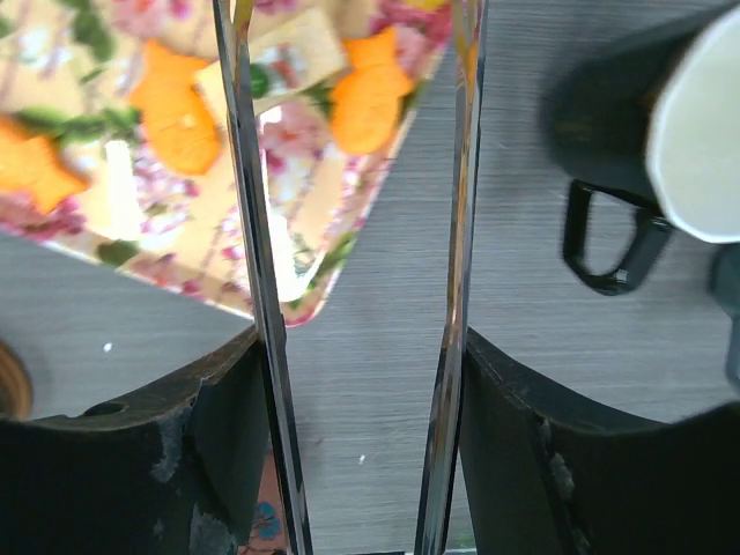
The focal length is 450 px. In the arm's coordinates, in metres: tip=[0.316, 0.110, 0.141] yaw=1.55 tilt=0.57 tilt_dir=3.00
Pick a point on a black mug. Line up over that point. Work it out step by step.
Black mug: pixel (597, 110)
Going straight down, the gripper lands at: (351, 250)
Offset right in the picture ≈ 0.101 m
Offset up in the picture ≈ 0.073 m
Picture right, in the arm's axes = (cos(yaw), sin(yaw)) = (cos(1.55), sin(1.55)) = (0.021, 1.000)
Picture up, in the arm's axes = (-sin(yaw), cos(yaw)) = (-1.000, 0.021)
Move = offset right × picture right + offset up × picture up = 0.101 × (0.021, 1.000) + 0.073 × (-1.000, 0.021) = (-0.071, 0.103) m
Goal = tip + move = (0.316, 0.110) + (-0.071, 0.103) = (0.245, 0.213) m
Distance to move = √((-0.071)² + 0.103²) = 0.125 m
Lined up to begin with (within 0.02 m)? 0.125 ≥ 0.02, so no
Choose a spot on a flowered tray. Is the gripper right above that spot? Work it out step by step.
Flowered tray: pixel (73, 60)
Going straight down, the gripper lands at: (351, 250)
Offset right in the picture ≈ -0.135 m
Offset up in the picture ≈ 0.095 m
Picture right, in the arm's axes = (cos(yaw), sin(yaw)) = (cos(1.55), sin(1.55)) = (0.021, 1.000)
Picture up, in the arm's axes = (-sin(yaw), cos(yaw)) = (-1.000, 0.021)
Move = offset right × picture right + offset up × picture up = -0.135 × (0.021, 1.000) + 0.095 × (-1.000, 0.021) = (-0.098, -0.133) m
Goal = tip + move = (0.316, 0.110) + (-0.098, -0.133) = (0.218, -0.023) m
Distance to move = √((-0.098)² + (-0.133)²) = 0.165 m
Lined up (within 0.02 m)? 0.165 ≥ 0.02, so no
